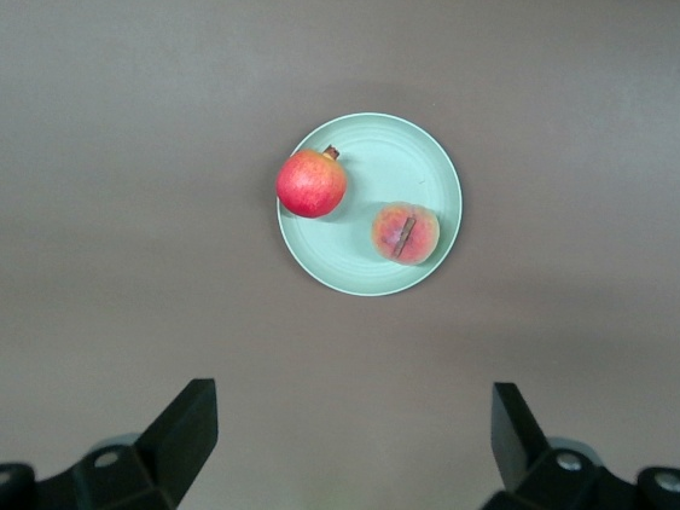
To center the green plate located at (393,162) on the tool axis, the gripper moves 1.9 centimeters to the right and 8.4 centimeters up.
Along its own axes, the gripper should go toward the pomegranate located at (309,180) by 7.5 centimeters to the left and 6.3 centimeters up.
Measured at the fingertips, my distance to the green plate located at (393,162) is 44.4 centimeters.
